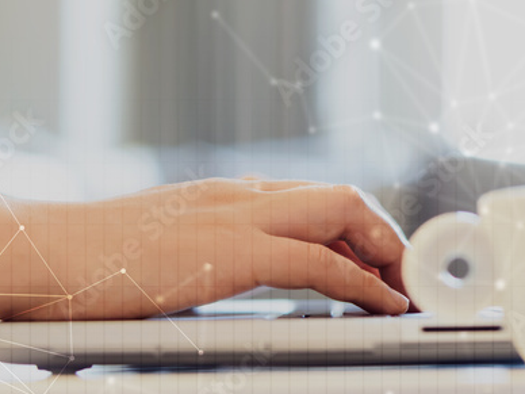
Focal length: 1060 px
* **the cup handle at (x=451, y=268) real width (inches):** 1.3
